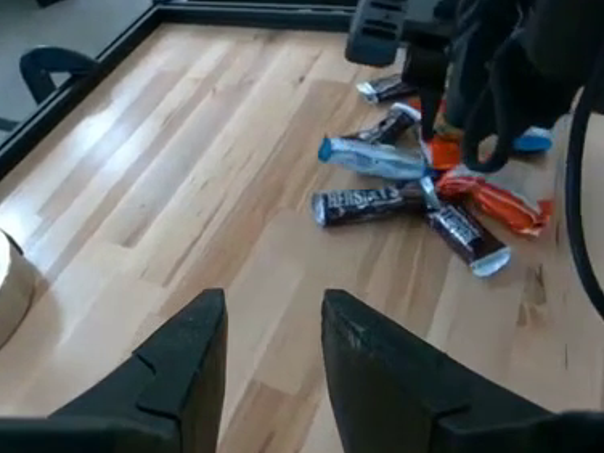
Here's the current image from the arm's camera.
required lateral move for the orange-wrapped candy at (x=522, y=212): Right
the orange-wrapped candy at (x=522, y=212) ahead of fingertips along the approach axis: 22.4cm
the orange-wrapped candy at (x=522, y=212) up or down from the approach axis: Down
